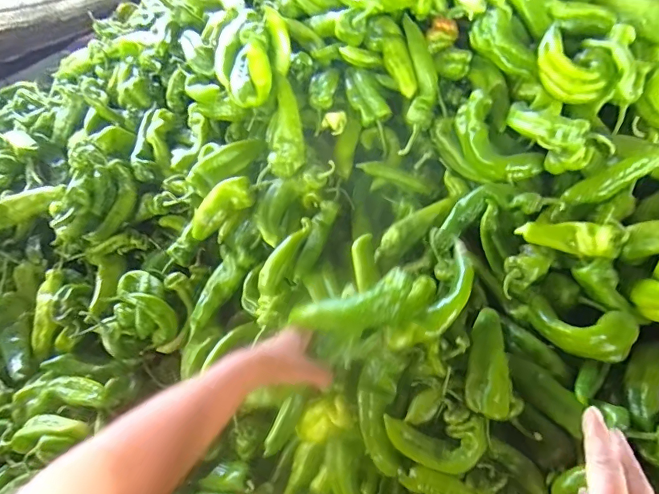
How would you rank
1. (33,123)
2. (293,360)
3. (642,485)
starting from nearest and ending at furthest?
1. (642,485)
2. (293,360)
3. (33,123)

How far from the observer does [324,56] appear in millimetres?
764

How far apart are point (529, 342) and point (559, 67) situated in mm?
393

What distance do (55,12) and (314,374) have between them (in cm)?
208.4

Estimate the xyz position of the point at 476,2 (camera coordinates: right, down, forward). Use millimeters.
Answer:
(236, -391, 689)

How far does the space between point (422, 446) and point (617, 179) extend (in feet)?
1.43

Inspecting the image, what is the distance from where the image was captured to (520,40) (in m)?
0.73

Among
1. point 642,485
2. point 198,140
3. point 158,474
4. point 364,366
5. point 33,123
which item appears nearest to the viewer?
point 642,485

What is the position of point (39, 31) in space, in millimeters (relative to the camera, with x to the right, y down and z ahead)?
(-1233, -920, 1833)

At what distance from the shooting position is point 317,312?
0.52 meters

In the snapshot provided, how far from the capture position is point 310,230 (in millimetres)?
674

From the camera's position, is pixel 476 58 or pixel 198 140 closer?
pixel 476 58

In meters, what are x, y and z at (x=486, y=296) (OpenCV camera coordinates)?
(0.235, 0.074, 0.645)

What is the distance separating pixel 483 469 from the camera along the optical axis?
536 mm

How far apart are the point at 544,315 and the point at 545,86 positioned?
1.103 feet

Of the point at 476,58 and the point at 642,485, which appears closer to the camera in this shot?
the point at 642,485

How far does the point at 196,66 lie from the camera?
844mm

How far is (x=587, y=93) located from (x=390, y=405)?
518mm

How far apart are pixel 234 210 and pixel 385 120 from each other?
0.30m

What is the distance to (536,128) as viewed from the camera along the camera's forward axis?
574 mm

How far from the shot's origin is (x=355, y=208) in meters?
0.73

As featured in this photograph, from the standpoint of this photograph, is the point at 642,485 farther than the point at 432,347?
No

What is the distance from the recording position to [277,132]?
28.39 inches
